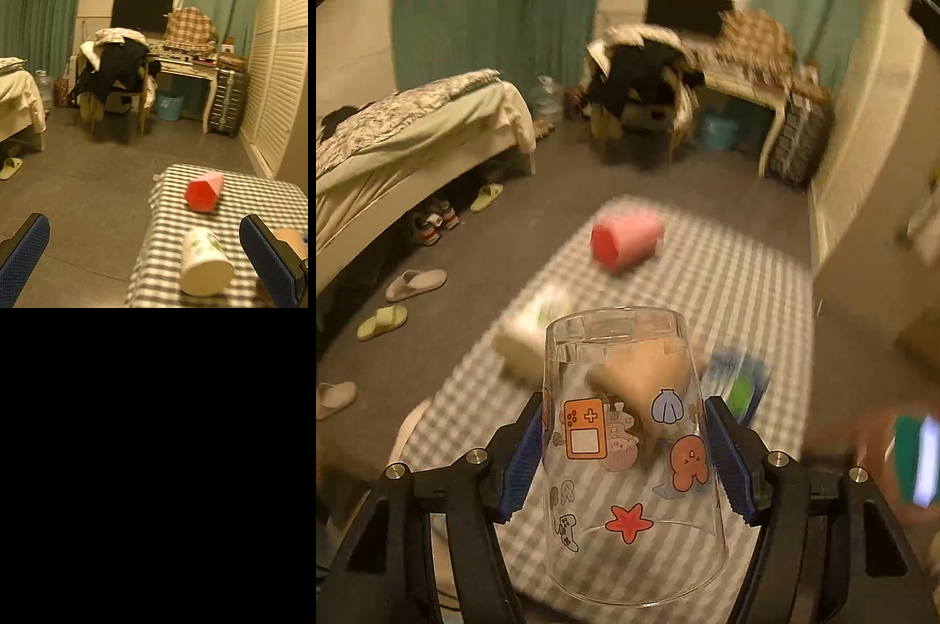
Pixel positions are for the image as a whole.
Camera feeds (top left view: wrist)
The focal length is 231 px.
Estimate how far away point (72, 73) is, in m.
2.59
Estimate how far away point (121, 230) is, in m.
1.03
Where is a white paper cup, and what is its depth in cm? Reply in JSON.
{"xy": [203, 263], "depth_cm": 23.9}
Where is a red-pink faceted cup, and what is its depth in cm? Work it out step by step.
Location: (203, 191)
Edge pixels: (187, 185), (219, 195)
Apparent span = sqrt((219 - 187)^2 + (195 - 185)^2) = 34 px
Real span: about 6.2 cm
Depth = focal length * real span / apparent span = 231 * 6.2 / 34 = 42.1 cm
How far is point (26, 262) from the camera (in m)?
0.08
